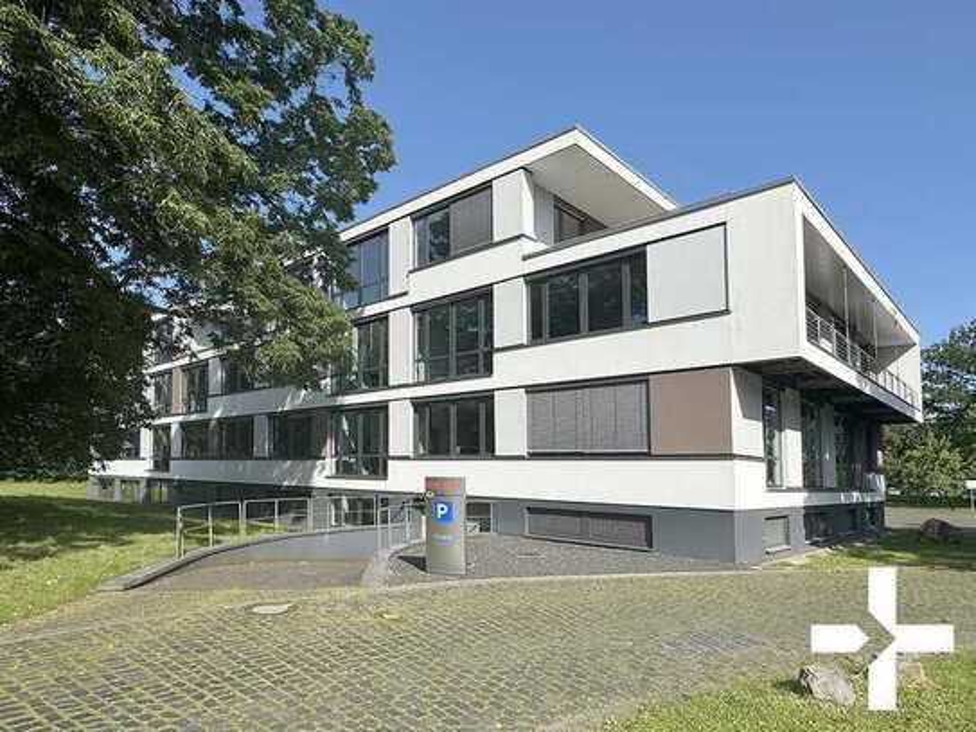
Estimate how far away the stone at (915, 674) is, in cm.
680.9
